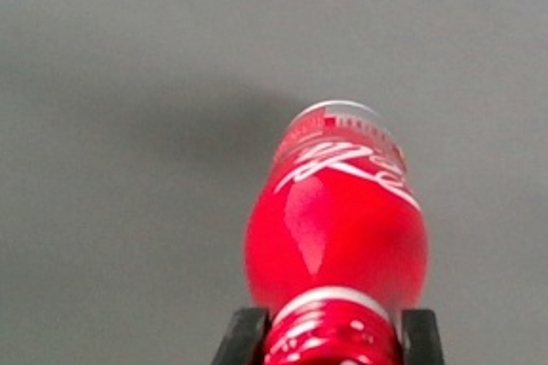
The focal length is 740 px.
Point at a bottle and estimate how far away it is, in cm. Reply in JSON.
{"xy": [335, 234], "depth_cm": 17.2}
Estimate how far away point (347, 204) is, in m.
0.18
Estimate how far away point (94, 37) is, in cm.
42.5
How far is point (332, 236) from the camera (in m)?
0.17
